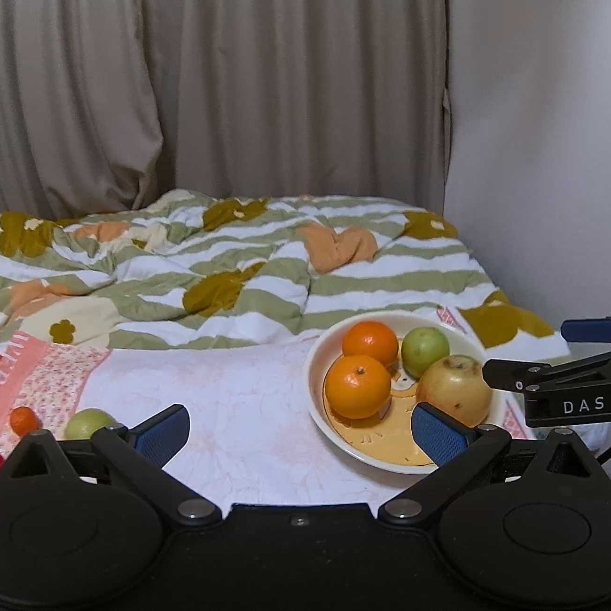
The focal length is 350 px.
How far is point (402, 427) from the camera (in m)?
0.309
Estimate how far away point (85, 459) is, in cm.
8.5
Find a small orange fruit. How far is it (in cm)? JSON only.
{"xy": [358, 385], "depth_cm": 29.5}
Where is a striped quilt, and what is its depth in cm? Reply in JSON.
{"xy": [194, 270], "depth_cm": 87.4}
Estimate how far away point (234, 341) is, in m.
0.623
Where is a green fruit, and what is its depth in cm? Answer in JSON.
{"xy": [423, 344], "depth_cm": 33.3}
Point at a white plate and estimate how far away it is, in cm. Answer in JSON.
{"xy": [327, 348], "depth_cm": 36.3}
